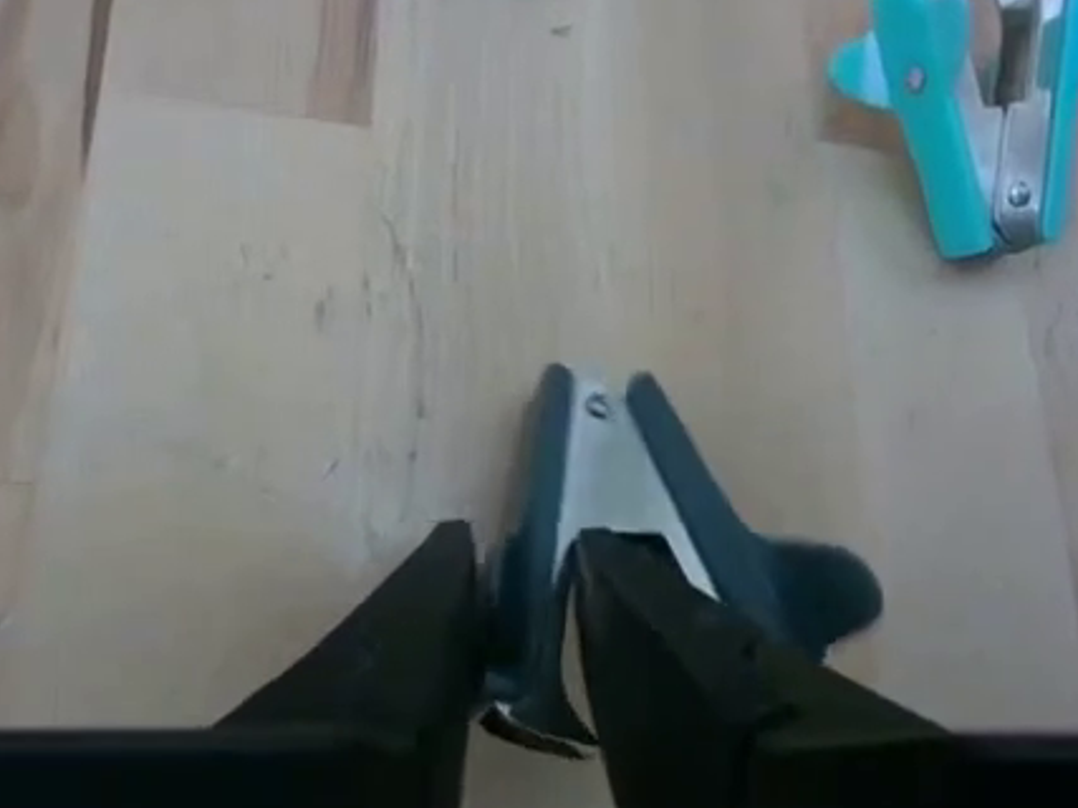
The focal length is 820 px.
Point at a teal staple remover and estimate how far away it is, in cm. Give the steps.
Location: (990, 122)
Opposite edges: (850, 43), (1074, 135)
Apparent size = √((1074 − 850)² + (135 − 43)²) = 242 px
True size ≈ 4.4 cm
Depth = focal length × true size ÷ apparent size = 820 × 4.4 ÷ 242 = 14.9 cm
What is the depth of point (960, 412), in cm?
15.1
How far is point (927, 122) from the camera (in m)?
0.150
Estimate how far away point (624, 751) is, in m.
0.084
